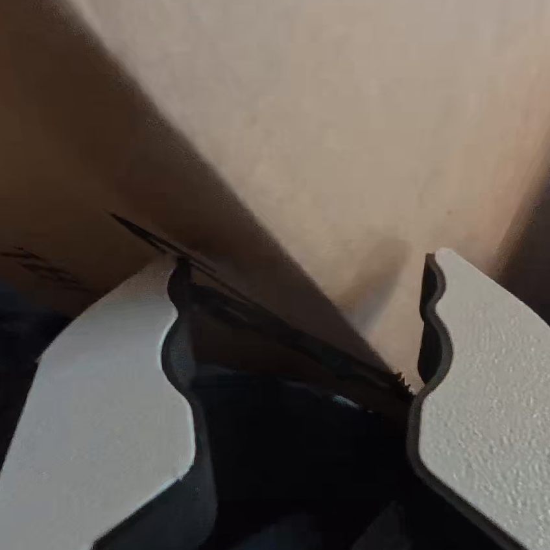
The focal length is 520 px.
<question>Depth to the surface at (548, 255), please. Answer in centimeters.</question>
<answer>Close to 25.1 cm.</answer>
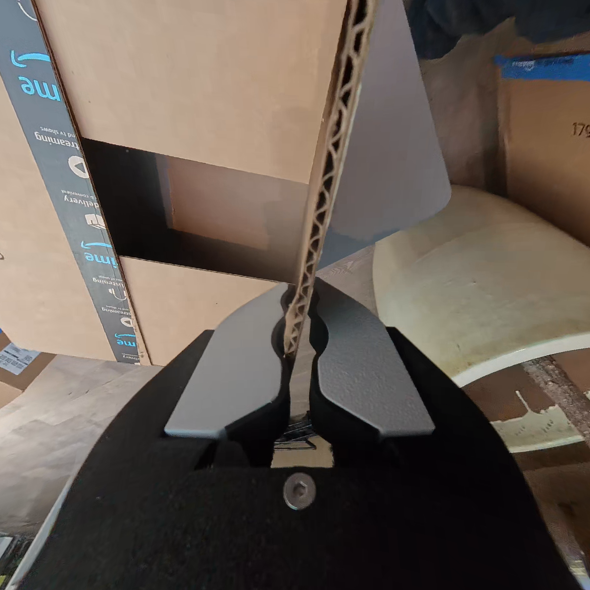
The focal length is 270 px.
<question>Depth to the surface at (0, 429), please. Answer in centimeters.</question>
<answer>Close to 272.6 cm.</answer>
